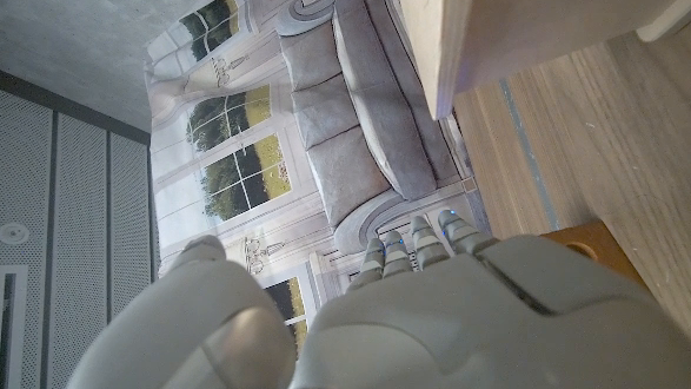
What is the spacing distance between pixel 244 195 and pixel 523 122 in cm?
62.5

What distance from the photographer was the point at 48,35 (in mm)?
1004

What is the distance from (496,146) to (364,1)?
573 mm

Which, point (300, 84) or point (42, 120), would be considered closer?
point (300, 84)

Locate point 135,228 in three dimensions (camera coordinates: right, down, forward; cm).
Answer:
(-102.9, 15.4, 131.7)

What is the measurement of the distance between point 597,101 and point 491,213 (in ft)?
1.115

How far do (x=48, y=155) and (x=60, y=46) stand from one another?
405 millimetres

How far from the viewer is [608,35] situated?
12.1 centimetres

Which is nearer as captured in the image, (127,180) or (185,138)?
(185,138)

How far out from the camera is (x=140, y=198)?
54.09 inches

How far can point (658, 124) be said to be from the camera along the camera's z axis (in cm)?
13.8

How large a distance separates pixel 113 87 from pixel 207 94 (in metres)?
0.766

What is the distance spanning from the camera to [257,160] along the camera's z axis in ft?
2.294

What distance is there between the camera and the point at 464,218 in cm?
54.0

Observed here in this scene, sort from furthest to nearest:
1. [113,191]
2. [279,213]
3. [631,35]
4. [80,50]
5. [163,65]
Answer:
[113,191], [80,50], [163,65], [279,213], [631,35]

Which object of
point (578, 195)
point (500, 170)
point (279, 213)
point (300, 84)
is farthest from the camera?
point (300, 84)

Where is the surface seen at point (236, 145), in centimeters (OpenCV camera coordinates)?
(-29.4, -12.0, 72.2)

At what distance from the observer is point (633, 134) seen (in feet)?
0.506

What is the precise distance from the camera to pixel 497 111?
0.357 metres

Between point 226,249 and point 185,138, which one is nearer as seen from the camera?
point 226,249

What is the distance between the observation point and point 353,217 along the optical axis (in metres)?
0.608

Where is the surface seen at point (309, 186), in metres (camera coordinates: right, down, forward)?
(-0.089, -0.017, 0.652)

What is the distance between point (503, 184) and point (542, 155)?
0.139m
